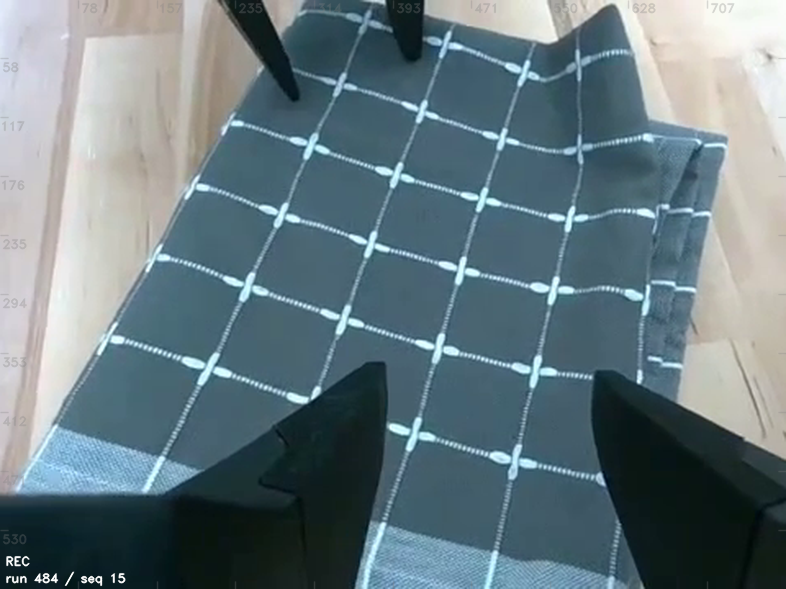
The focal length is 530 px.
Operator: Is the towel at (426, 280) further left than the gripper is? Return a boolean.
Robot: true
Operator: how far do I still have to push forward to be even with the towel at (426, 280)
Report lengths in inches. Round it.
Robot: 4 inches
